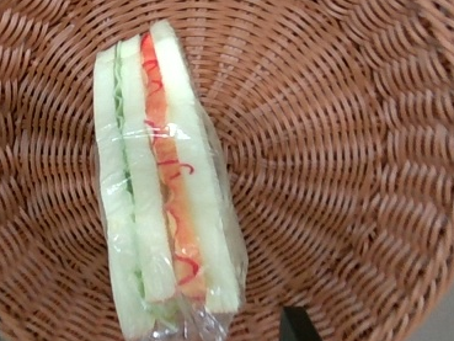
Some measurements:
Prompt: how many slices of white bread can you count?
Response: there are three slices of white bread.

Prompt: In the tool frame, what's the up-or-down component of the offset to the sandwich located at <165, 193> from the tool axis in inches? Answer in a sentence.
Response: The gripper's vertical error to the sandwich located at <165, 193>, expressed in its own frame, is 1.3 inches up.

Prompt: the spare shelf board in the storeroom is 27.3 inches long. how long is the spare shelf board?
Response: 27.3 inches

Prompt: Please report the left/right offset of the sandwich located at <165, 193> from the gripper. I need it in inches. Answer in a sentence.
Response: Measured left/right from the fingertips, the sandwich located at <165, 193> sits 0.3 inches to the right.

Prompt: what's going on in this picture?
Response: a sandwich in clear plastic wrap is lying in a brown woven basket, seen from above.

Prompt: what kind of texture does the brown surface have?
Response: it has a woven, wicker-like texture.

